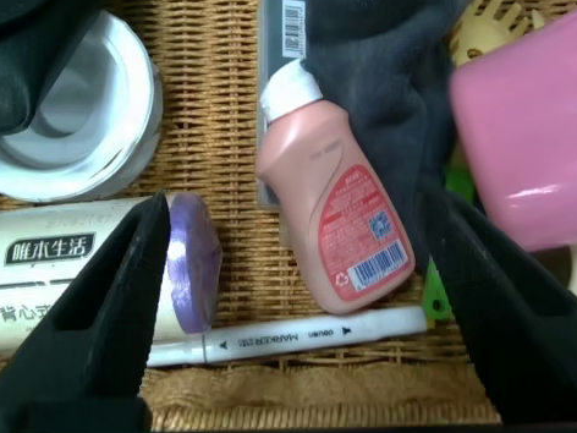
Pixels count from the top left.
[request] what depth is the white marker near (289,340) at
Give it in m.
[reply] About 0.193m.
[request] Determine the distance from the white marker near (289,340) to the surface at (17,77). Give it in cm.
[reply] About 16.2cm.
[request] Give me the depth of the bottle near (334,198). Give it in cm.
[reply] About 17.8cm.
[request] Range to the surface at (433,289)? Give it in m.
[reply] About 0.190m.
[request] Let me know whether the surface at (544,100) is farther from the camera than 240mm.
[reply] No.
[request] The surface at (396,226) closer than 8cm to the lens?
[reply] No.
